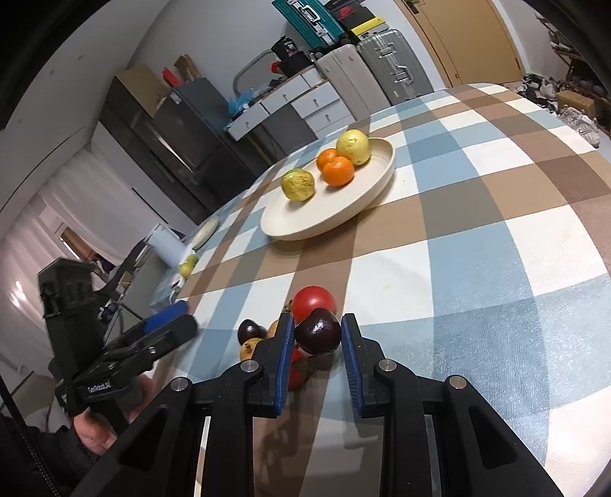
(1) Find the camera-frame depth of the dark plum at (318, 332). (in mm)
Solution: 113 millimetres
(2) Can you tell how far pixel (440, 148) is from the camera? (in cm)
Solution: 22.8 centimetres
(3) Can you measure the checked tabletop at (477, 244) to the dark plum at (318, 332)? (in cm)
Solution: 12.1 centimetres
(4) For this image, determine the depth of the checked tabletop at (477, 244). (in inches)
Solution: 5.2 inches
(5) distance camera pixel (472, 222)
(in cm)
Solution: 14.6 centimetres
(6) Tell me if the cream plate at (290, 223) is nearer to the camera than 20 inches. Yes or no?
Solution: Yes
